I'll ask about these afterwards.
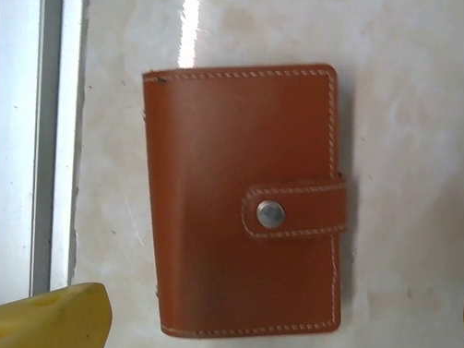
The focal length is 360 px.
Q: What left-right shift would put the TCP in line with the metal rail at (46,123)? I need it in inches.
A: left 4.1
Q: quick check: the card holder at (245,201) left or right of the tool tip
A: left
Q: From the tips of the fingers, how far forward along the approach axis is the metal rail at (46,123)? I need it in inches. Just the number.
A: 3.2
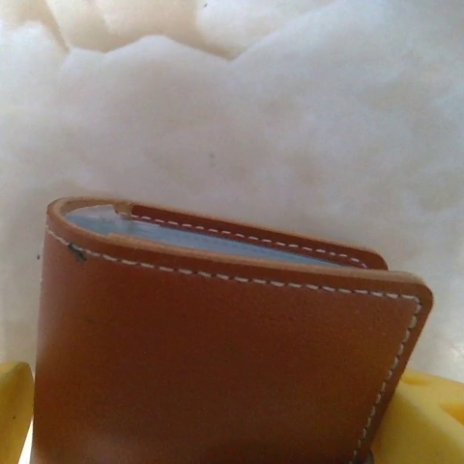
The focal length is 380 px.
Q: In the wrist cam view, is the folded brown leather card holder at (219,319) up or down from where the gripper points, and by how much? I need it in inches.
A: up 1.3
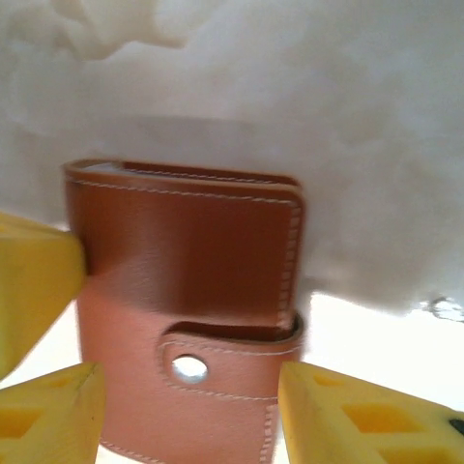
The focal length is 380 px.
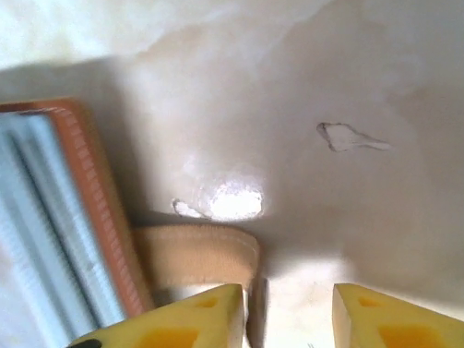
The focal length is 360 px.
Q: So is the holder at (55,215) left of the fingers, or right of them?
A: left
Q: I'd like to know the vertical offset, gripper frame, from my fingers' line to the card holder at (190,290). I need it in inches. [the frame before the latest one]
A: up 0.6
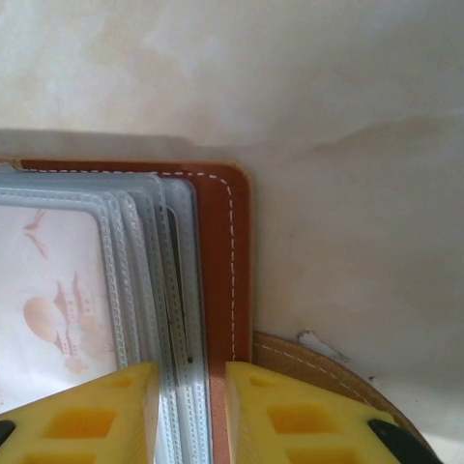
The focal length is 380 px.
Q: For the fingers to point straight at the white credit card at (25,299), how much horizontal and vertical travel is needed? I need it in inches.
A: left 1.6, up 0.7
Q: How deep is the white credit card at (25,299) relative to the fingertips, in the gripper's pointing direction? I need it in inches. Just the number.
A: 0.3
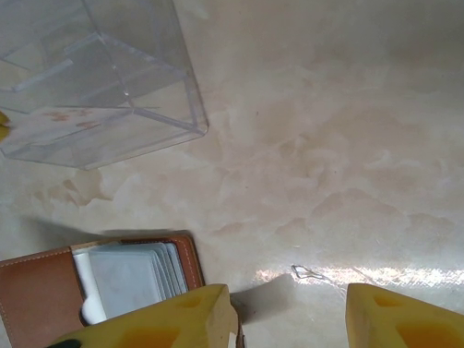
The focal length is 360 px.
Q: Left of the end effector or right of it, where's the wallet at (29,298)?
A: left
